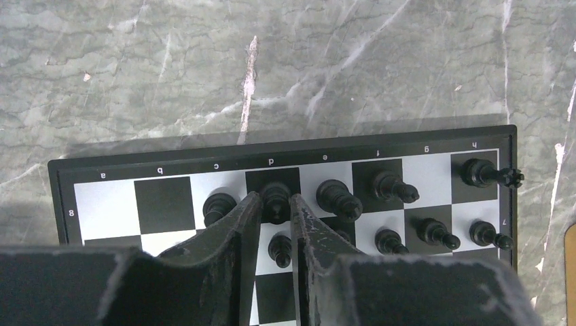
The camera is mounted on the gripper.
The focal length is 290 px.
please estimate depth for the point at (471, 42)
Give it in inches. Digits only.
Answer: 7.6
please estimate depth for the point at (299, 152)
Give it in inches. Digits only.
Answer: 6.8
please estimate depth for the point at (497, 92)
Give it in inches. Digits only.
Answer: 7.8
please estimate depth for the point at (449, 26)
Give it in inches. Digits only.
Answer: 7.5
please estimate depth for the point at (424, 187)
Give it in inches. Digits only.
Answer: 7.1
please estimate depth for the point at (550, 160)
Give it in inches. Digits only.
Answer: 8.1
